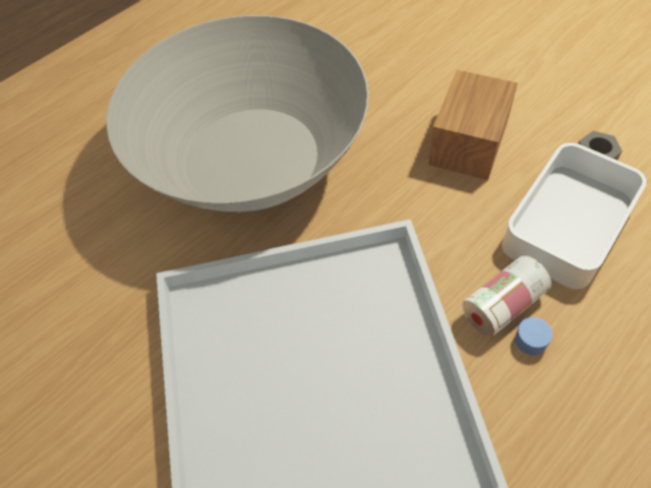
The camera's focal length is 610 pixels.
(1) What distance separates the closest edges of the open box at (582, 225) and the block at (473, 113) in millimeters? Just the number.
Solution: 40
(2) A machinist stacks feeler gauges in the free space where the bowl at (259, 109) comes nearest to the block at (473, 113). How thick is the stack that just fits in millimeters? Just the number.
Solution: 61
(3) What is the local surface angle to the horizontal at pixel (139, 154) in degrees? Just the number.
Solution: 58
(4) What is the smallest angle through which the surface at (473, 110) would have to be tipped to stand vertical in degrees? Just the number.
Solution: 90
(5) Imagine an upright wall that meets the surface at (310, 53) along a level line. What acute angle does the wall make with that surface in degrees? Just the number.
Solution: 30
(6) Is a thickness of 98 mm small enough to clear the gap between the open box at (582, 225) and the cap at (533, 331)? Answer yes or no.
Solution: No
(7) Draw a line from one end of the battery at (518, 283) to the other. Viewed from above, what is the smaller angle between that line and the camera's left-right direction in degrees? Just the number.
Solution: 38
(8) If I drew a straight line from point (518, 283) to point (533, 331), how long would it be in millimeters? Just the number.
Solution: 37
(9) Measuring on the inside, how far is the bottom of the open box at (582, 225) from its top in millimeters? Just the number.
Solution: 28
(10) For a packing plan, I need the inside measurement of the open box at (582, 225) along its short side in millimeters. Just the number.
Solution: 70
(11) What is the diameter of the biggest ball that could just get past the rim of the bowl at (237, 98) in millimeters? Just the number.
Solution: 217
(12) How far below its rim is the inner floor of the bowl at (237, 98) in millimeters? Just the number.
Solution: 74
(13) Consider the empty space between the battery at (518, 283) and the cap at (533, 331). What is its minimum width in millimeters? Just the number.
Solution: 5
